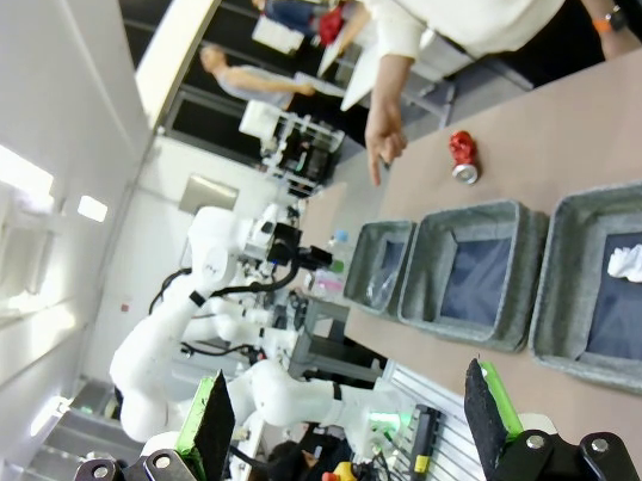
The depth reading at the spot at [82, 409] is 4.25m.
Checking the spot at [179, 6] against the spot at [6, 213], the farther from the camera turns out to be the spot at [179, 6].
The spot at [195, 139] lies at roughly 6.01m from the camera.
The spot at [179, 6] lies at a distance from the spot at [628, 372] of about 5.64m.
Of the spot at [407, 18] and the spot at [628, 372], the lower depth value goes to the spot at [628, 372].
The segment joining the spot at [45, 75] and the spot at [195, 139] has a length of 3.84m.
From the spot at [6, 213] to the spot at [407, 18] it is 2.55m.
